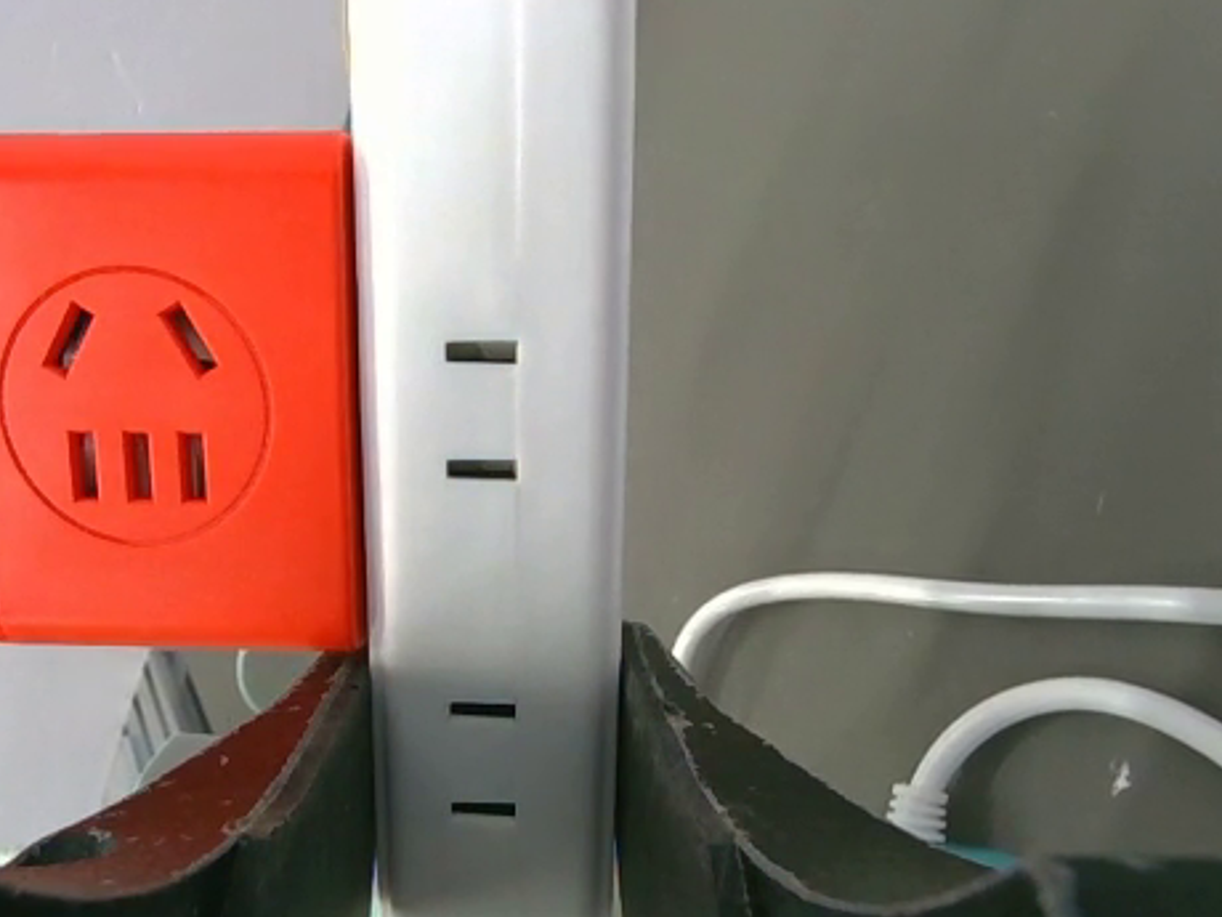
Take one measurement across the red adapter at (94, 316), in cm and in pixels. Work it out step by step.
True size ≈ 5.8 cm
Edge pixels: (94, 136), (94, 641)
Apparent size = 641 - 136 = 505 px
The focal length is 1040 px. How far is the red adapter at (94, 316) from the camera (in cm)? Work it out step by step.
Distance = focal length * true size / apparent size = 1040 * 5.8 / 505 = 11.9 cm
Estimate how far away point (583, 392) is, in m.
0.11
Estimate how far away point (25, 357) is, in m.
0.12
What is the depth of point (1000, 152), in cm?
26.3
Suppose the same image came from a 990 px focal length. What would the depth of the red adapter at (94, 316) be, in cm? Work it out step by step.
Distance = focal length * true size / apparent size = 990 * 5.8 / 505 = 11.4 cm
